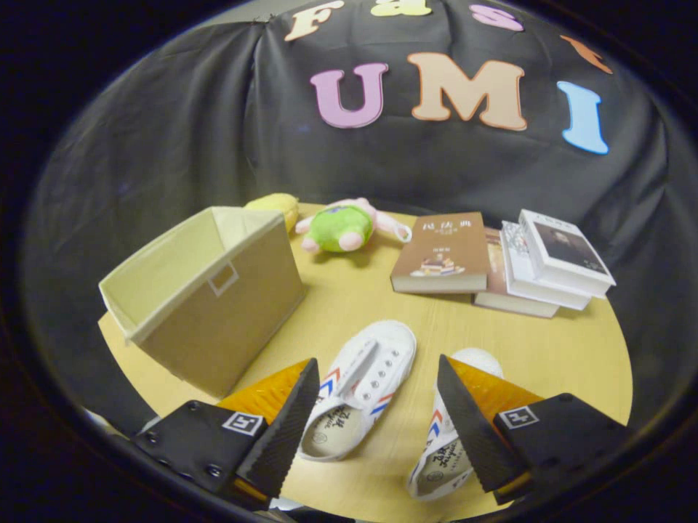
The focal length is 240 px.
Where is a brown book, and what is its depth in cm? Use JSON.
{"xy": [443, 266], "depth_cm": 39.6}
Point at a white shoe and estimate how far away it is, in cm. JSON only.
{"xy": [372, 364], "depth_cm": 25.5}
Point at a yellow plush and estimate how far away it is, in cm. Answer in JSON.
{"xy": [278, 202], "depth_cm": 58.7}
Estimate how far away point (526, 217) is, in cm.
47.3
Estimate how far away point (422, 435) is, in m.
0.207
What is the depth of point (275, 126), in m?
0.713
